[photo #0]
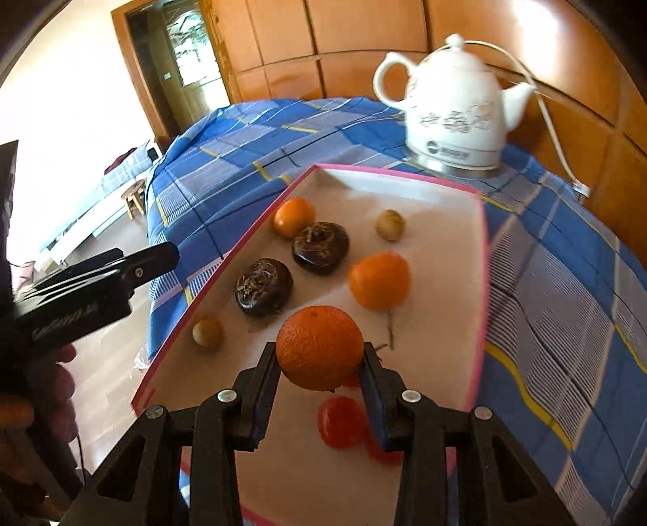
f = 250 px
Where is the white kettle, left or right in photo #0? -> right
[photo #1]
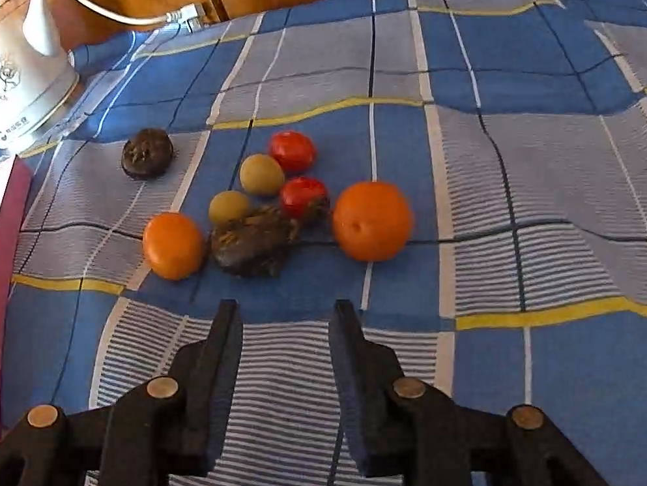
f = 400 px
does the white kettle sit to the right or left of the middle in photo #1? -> left
